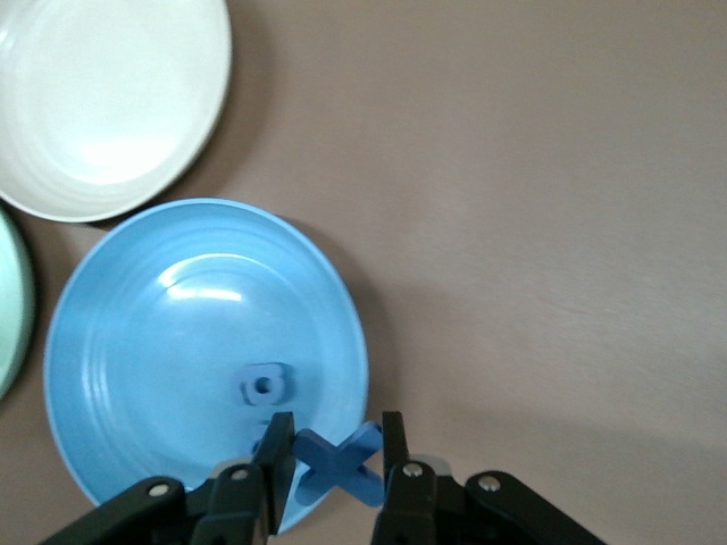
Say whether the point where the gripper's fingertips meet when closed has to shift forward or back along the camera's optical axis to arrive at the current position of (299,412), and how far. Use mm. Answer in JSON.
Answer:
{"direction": "forward", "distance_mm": 88}

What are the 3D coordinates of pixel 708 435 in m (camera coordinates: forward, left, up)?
(0.224, -0.176, -0.083)

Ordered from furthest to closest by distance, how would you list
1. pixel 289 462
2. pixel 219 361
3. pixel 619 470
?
pixel 219 361
pixel 619 470
pixel 289 462

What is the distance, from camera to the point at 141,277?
0.27m

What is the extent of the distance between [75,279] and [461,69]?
26.2cm

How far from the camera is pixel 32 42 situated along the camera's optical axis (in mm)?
304

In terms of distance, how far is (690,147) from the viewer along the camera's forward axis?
0.767 feet

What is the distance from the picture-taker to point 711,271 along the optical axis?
9.00 inches

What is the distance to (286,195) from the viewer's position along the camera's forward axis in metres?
0.27

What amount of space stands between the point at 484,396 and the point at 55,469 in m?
0.28

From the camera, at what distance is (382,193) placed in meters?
0.26

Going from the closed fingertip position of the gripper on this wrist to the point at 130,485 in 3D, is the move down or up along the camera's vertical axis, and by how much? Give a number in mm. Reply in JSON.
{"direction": "down", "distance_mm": 68}

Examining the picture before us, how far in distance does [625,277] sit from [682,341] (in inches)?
1.70

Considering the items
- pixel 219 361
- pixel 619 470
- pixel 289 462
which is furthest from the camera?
pixel 219 361

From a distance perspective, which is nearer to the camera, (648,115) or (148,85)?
(648,115)

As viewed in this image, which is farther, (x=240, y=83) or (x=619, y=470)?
(x=240, y=83)

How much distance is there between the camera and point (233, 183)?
0.909ft

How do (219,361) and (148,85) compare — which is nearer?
(219,361)

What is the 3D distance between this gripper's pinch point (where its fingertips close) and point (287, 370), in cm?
10.1

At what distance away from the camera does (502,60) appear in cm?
25.3

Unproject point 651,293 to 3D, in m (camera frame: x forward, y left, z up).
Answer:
(0.233, -0.152, -0.010)

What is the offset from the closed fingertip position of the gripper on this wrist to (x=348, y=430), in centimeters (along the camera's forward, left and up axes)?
(7.1, -0.1, -2.4)

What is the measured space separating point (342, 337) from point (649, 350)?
164 mm

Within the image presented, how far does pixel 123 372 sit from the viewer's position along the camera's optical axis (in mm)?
275

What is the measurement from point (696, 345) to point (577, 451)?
8.3 centimetres

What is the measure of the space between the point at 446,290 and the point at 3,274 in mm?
297

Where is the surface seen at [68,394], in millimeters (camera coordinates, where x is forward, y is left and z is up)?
(266, 181, -73)
